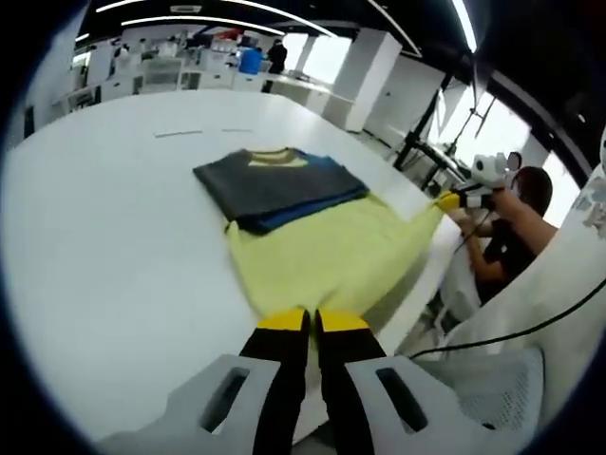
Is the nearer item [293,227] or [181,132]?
[293,227]

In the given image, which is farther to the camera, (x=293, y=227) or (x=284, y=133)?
(x=284, y=133)

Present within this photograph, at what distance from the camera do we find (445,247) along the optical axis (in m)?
0.403

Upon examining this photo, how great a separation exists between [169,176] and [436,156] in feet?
2.745

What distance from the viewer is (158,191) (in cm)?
24.4

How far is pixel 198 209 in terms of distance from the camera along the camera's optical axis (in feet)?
0.820

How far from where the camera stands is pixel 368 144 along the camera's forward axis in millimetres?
3669

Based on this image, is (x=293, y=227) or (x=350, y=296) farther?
(x=293, y=227)

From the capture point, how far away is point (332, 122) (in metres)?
3.861

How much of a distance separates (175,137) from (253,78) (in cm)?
216.2

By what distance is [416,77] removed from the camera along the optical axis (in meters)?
3.094

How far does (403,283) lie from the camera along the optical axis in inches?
10.92

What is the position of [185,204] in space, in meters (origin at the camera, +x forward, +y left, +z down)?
(0.247, 0.164, -0.031)

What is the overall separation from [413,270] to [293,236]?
0.215 m

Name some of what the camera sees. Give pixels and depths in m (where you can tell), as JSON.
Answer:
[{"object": "yellow garment", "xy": [328, 256], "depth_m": 0.269}, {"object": "white bench", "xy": [104, 237]}]

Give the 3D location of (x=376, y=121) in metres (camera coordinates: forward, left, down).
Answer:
(4.214, -1.774, -2.598)

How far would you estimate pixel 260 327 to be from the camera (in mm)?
89

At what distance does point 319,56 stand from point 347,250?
6.046 m
